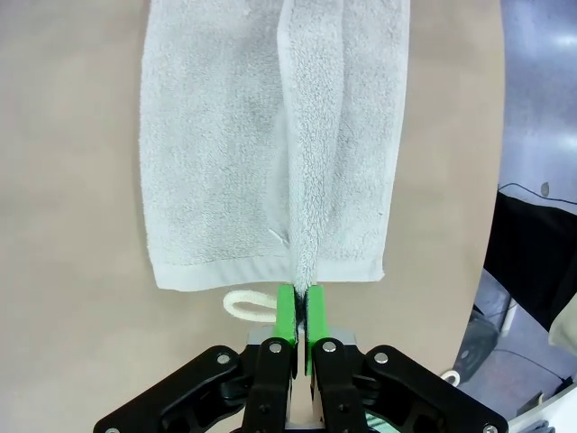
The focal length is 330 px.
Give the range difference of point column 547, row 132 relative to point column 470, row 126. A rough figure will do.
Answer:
It's 40 inches deeper.
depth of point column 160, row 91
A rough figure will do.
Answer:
Roughly 8 inches.
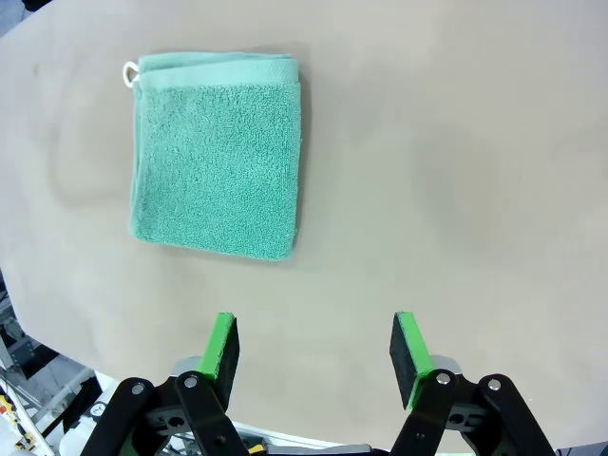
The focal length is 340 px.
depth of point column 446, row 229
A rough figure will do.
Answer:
Roughly 11 inches.
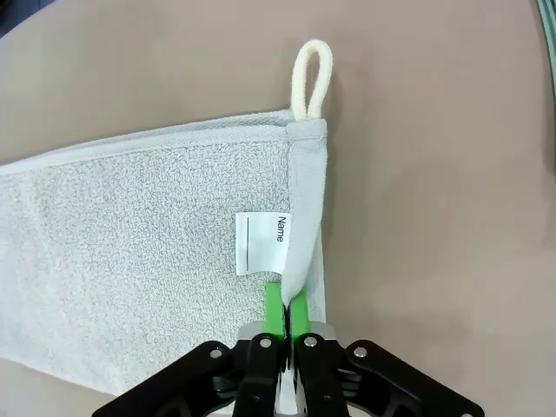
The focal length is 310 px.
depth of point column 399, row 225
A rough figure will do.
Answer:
Roughly 6 inches.
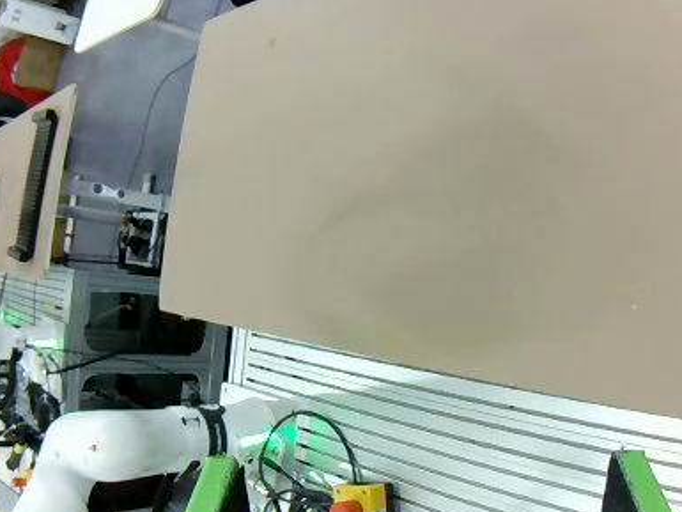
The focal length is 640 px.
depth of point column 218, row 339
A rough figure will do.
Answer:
Roughly 100 inches.
